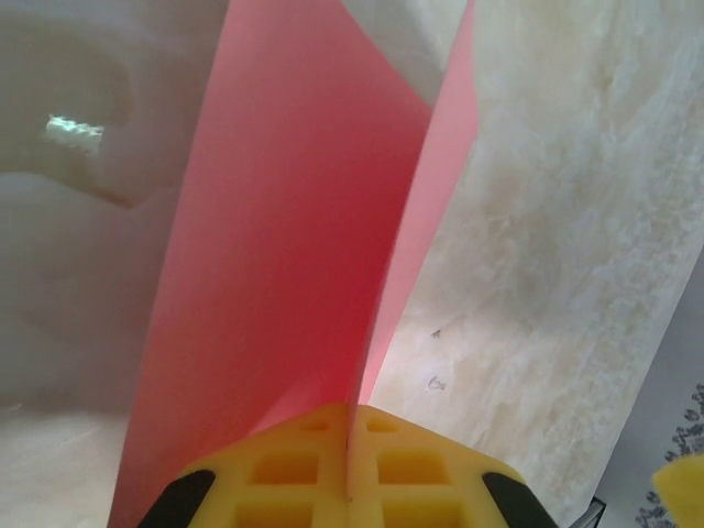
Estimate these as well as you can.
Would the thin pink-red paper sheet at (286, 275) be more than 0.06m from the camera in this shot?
Yes
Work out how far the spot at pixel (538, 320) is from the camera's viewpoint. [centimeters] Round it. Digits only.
23
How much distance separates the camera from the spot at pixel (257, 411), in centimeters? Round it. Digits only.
12
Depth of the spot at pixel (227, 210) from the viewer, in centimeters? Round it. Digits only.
10
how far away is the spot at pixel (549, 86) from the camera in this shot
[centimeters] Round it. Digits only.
16
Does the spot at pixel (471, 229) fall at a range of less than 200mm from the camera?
Yes
